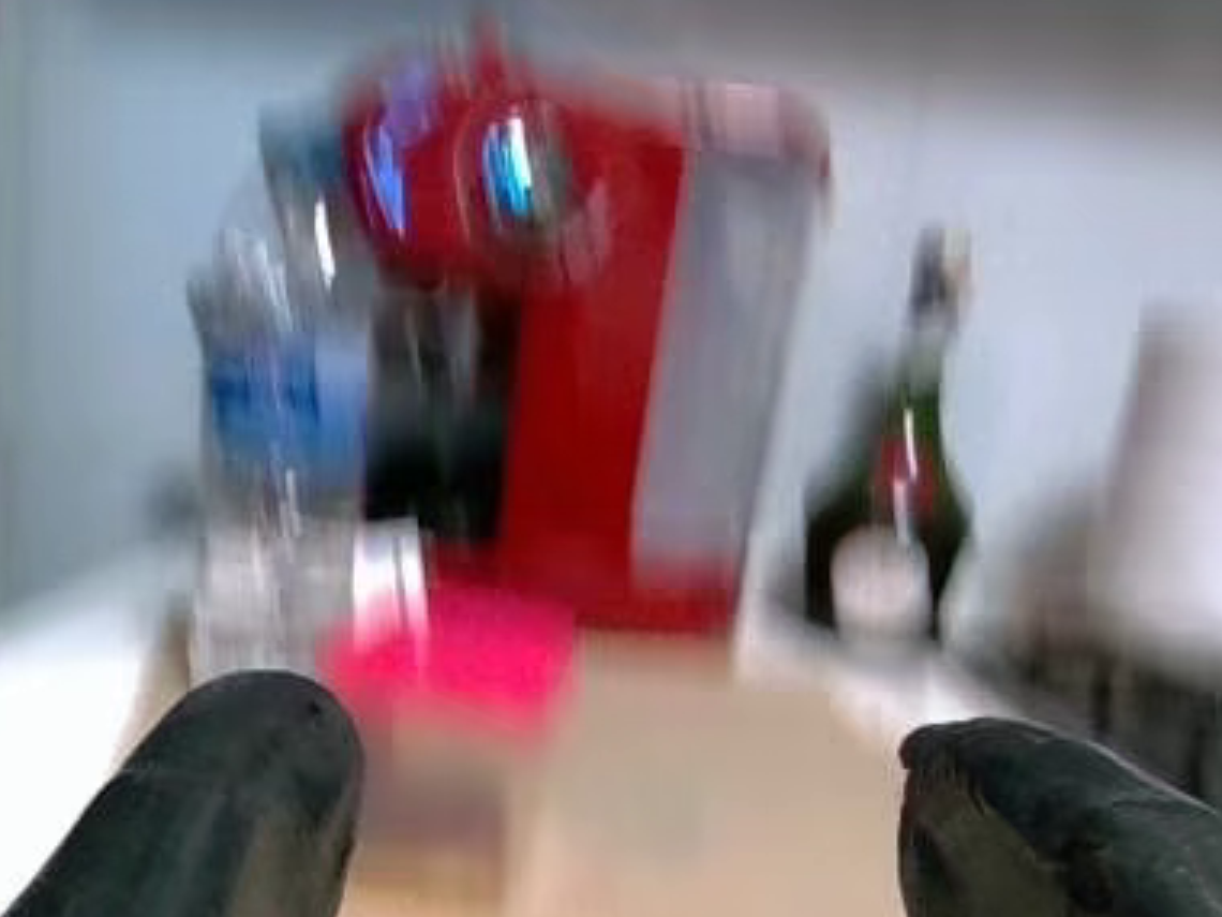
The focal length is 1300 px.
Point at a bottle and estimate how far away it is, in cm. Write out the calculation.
Position in the image: (889, 526)
Edge pixels: (858, 638), (961, 239)
Span in the image = sqrt((961 - 858)**2 + (638 - 239)**2) = 412 px
True span ~ 24.0 cm
Distance = focal length * true span / span in the image = 1300 * 24.0 / 412 = 75.7 cm
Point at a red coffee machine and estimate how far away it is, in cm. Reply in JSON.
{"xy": [619, 223], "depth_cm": 61.6}
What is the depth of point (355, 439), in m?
0.478
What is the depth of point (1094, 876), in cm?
7.2
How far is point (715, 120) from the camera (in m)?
0.610
